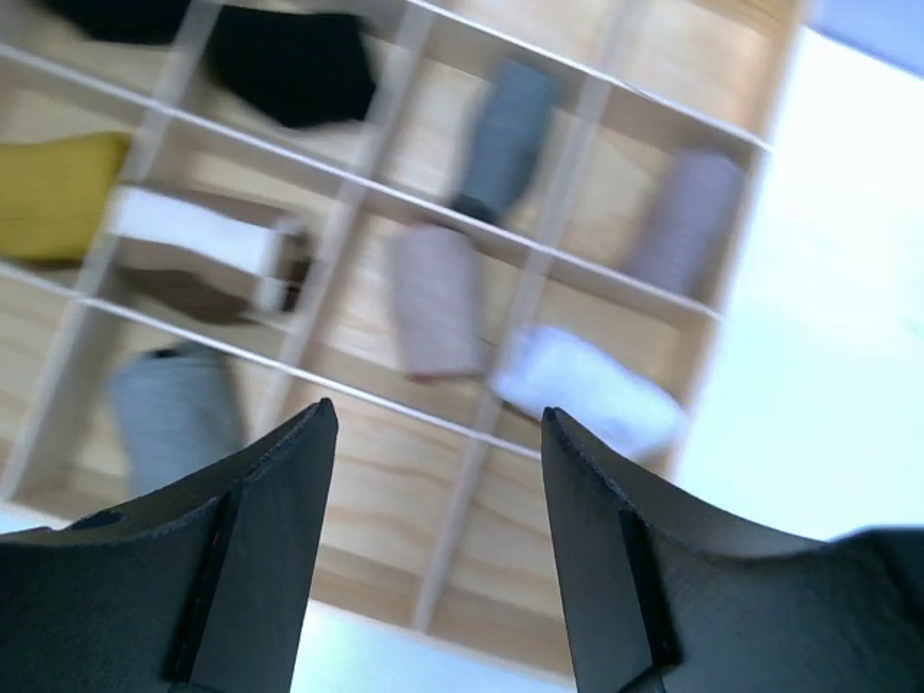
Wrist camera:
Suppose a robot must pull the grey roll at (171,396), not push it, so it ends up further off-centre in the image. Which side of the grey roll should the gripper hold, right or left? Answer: left
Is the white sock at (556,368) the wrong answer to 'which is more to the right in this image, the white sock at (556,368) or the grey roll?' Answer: no
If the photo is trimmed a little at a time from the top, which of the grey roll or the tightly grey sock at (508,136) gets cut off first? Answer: the tightly grey sock
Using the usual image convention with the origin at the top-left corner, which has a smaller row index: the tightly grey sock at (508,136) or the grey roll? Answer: the tightly grey sock
